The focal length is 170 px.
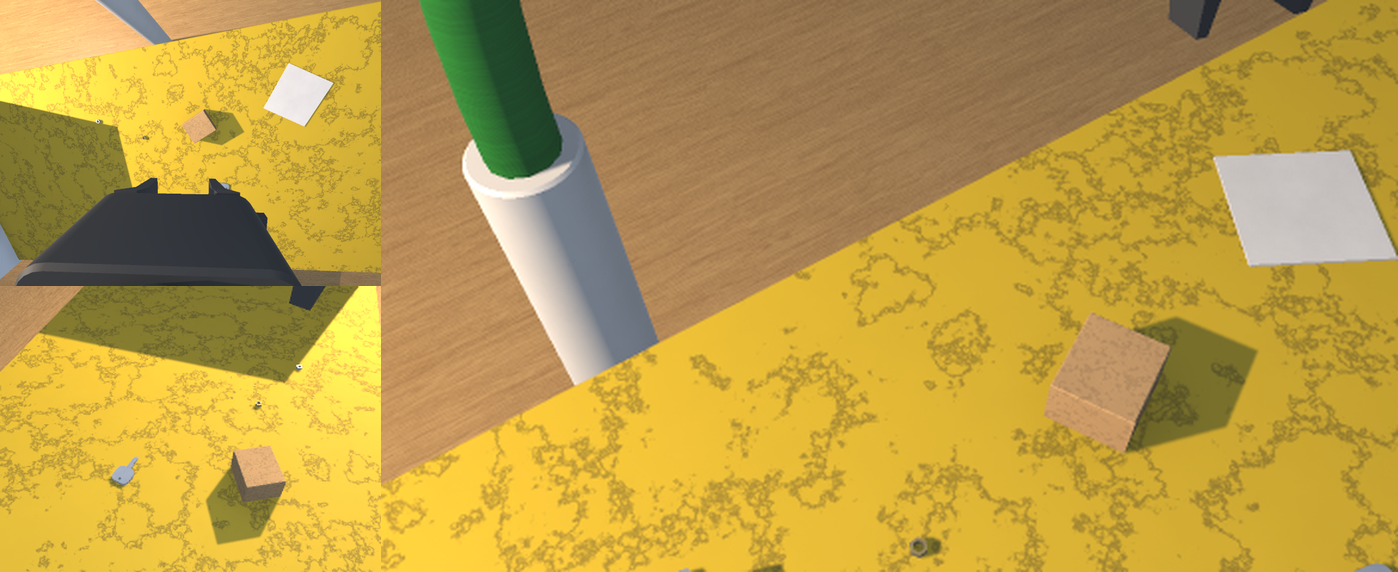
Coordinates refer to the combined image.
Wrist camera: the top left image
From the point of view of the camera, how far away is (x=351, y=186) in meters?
0.42

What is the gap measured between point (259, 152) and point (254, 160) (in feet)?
0.08

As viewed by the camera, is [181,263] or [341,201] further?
[341,201]

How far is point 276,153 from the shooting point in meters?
0.42

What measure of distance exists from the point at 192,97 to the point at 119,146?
0.814 feet

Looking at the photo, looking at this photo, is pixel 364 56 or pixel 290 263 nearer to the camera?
pixel 364 56

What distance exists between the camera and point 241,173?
1.481ft

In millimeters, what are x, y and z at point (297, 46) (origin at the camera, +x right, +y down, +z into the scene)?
(223, -202, 354)

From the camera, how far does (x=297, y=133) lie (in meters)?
0.40

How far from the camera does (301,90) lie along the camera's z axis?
374 millimetres

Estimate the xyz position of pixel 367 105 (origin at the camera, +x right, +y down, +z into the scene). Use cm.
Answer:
(38.3, -8.2, 36.7)

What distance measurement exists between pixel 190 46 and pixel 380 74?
1.302 feet

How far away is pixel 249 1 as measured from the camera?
1.00 metres

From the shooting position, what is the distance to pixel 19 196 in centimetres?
58.8

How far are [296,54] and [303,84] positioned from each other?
6.4 cm

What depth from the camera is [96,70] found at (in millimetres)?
425

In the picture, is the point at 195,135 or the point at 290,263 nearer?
the point at 195,135
